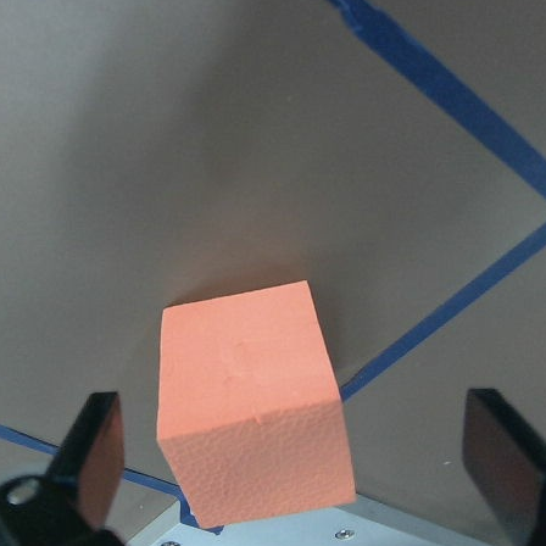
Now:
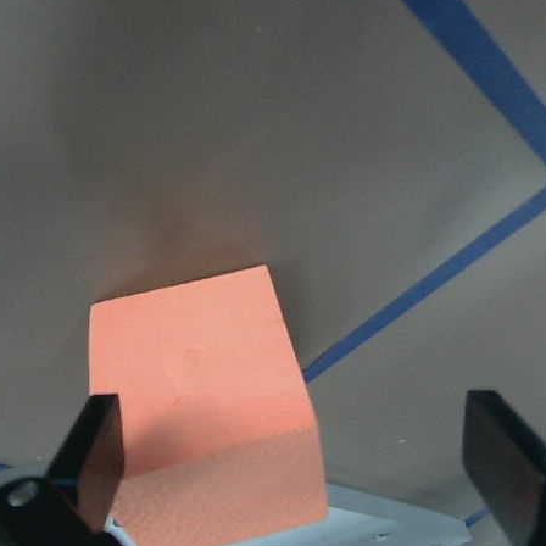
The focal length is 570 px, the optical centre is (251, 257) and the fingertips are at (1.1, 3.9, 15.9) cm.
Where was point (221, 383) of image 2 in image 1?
[264, 367]
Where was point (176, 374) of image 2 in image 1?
[228, 361]
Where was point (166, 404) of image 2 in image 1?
[219, 382]
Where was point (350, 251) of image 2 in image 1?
[379, 274]
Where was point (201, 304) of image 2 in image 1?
[252, 309]
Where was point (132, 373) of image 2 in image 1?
[194, 360]
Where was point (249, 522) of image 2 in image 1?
[286, 494]
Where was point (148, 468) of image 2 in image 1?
[202, 426]
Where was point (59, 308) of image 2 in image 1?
[137, 311]
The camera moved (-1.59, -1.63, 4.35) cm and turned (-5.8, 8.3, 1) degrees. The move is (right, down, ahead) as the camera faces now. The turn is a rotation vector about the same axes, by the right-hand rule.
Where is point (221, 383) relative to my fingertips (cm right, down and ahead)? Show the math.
Same point in image 1: (264, 367)
Lens distortion: small
Without the rotation = (264, 367) rotated by (5.8, -8.3, -1) degrees = (183, 309)
Disparity in y = 309 - 383 = -74 px
Pixels from centre = 309 - 257 = 52 px
Depth = (focal length * move down - pixels from centre * move ahead) / disparity = (570 * (-1.63) - 52 * 4.35) / (-74) = (-929.1 - 226.2) / (-74) = -1155.3 / (-74) = 15.6 cm
Right of the camera = (x - centre x) * depth / focal length = (221 - 251) * 15.6 / 570 = -0.8 cm
Down from the camera = (y - centre y) * depth / focal length = (383 - 257) * 15.6 / 570 = 3.4 cm
Offset = (right, down, depth) - fingertips = (-0.8, 3.4, 15.6) - (1.1, 3.9, 15.9) = (-1.9, -0.5, -0.3) cm
Between the fingers? yes
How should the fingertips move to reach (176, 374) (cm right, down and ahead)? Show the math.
Same point in image 1: (228, 361)
Lens distortion: small
Without the rotation = (228, 361) rotated by (5.8, -8.3, -1) degrees = (146, 304)
Disparity in y = 304 - 374 = -70 px
Pixels from centre = 304 - 257 = 47 px
Depth = (focal length * move down - pixels from centre * move ahead) / disparity = (570 * (-1.63) - 47 * 4.35) / (-70) = (-929.1 - 204.45) / (-70) = -1133.55 / (-70) = 16.2 cm
Right of the camera = (x - centre x) * depth / focal length = (176 - 251) * 16.2 / 570 = -2.1 cm
Down from the camera = (y - centre y) * depth / focal length = (374 - 257) * 16.2 / 570 = 3.3 cm
Offset = (right, down, depth) - fingertips = (-2.1, 3.3, 16.2) - (1.1, 3.9, 15.9) = (-3.2, -0.6, 0.3) cm
Between the fingers? maybe
